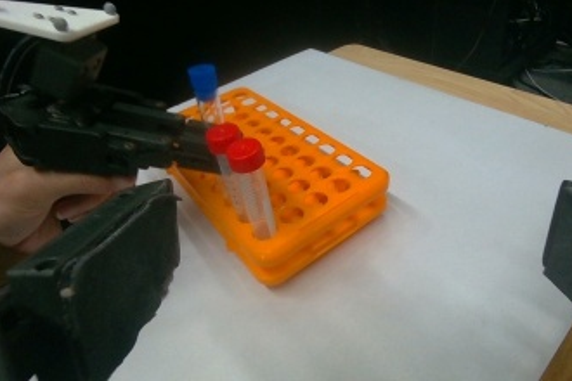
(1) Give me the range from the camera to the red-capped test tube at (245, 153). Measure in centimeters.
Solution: 20.7 centimeters.
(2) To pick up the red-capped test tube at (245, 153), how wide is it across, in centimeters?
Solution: 1.6 centimeters.
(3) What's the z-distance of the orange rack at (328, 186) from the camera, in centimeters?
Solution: 29.0 centimeters.
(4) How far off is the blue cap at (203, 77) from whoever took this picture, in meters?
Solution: 0.236 meters.
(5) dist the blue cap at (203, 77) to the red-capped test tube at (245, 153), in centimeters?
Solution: 6.6 centimeters.
